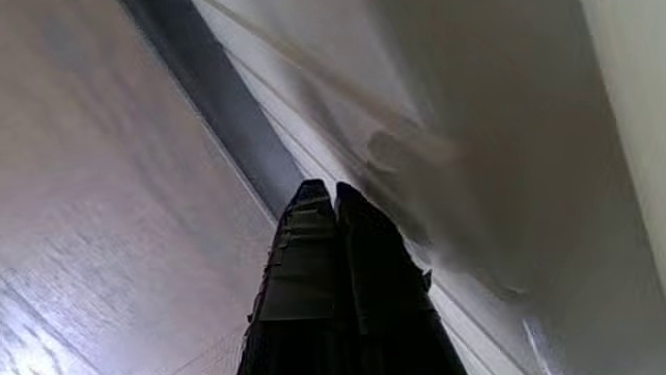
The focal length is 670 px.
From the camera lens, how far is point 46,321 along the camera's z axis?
50.4 centimetres

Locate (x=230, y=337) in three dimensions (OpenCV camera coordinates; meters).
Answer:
(-0.091, 0.132, 0.576)

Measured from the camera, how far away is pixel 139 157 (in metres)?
0.488

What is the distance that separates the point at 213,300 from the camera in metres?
0.558

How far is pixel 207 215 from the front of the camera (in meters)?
0.527

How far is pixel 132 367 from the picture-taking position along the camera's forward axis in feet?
1.795

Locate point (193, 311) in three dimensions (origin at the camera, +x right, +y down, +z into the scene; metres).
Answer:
(-0.119, 0.105, 0.553)

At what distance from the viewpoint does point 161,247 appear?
0.522 metres

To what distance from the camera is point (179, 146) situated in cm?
49.7

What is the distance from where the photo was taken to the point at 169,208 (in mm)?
513

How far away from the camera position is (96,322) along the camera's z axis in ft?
1.710

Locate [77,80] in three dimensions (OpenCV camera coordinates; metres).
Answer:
(-0.176, -0.073, 0.450)
